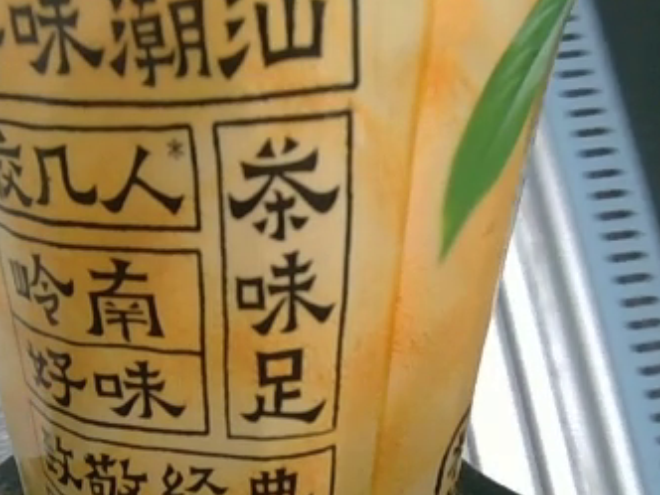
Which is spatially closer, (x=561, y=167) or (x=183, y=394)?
(x=183, y=394)

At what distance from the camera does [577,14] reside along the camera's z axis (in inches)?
17.21

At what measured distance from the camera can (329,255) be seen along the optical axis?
0.063m

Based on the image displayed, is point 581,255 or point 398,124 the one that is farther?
point 581,255

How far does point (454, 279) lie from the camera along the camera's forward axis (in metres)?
0.071

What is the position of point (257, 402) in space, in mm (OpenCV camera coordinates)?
(-6, 13, 66)

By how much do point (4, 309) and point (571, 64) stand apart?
40.2 cm

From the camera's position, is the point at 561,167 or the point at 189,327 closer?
the point at 189,327

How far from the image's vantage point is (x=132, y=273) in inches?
2.41

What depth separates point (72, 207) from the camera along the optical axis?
0.197ft

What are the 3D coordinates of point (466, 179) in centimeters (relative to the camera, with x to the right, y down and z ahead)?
(1.1, -0.5, 6.7)

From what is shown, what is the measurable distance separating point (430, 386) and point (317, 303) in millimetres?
17

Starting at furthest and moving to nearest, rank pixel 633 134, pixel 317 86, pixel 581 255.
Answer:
pixel 633 134
pixel 581 255
pixel 317 86

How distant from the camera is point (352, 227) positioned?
0.062 m

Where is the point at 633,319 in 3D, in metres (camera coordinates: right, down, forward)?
(0.142, 0.035, 0.385)

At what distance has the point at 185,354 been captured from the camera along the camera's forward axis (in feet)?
0.209

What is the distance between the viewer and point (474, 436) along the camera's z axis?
0.356 metres

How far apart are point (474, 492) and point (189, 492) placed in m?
0.048

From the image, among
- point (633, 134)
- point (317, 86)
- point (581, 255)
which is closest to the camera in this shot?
point (317, 86)

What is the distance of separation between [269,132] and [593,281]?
1.169 ft

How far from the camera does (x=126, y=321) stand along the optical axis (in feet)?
0.207
